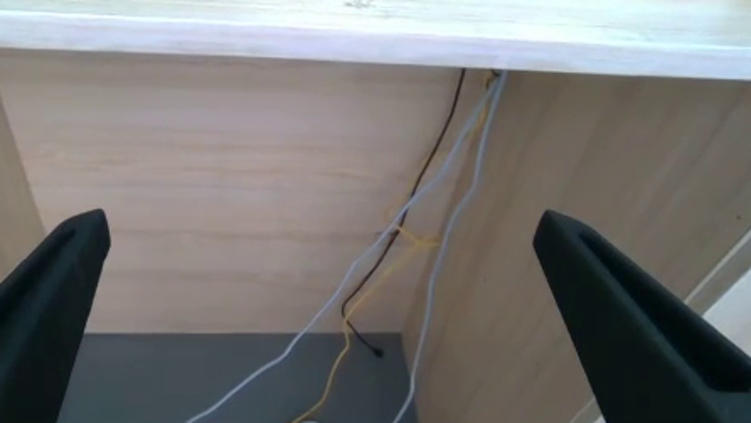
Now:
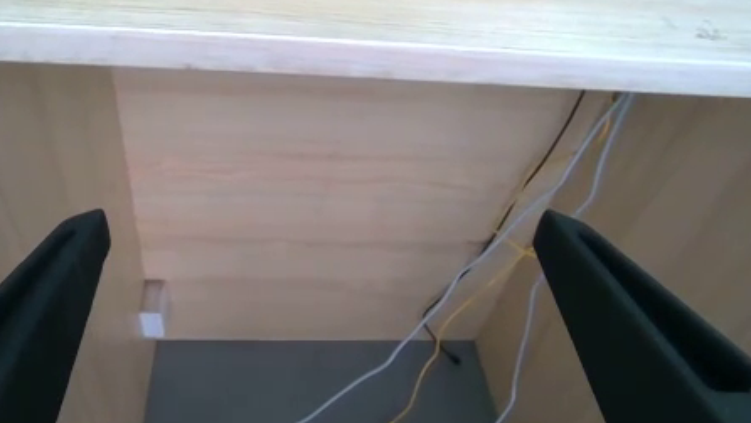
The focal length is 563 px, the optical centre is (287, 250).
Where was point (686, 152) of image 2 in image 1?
[544, 136]
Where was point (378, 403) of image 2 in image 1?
[294, 395]
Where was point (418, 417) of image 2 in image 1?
[334, 408]
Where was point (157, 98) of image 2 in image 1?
[36, 87]
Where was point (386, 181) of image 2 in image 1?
[280, 170]
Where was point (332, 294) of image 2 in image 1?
[247, 285]
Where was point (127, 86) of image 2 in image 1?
[5, 72]
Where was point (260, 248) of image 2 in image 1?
[166, 238]
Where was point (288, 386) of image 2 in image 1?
[206, 378]
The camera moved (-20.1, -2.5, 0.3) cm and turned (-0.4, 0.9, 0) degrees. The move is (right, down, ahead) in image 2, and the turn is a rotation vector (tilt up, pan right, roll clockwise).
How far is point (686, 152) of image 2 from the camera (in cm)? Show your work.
In image 1: (544, 136)
Lens distortion: small
Corrected for the turn = (544, 136) rotated by (0.4, -0.9, 0) degrees = (534, 133)
Parallax in x = 534 - 686 = -152 px
Pixels from centre = 534 - 287 = 247 px
Depth = (focal length · move right - pixels from centre · move ahead) / parallax = (563 · (-20.1) - 247 · 0.3) / (-152) = (-11316.3 - 74.1) / (-152) = -11390.4 / (-152) = 74.9 cm
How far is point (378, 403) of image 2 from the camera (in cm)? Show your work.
In image 1: (294, 395)
Lens distortion: small
Corrected for the turn = (294, 395) rotated by (0.4, -0.9, 0) degrees = (285, 391)
Parallax in x = 285 - 378 = -93 px
Pixels from centre = 285 - 287 = -2 px
Depth = (focal length · move right - pixels from centre · move ahead) / parallax = (563 · (-20.1) - (-2) · 0.3) / (-93) = (-11316.3 - (-0.6)) / (-93) = -11315.7 / (-93) = 121.7 cm
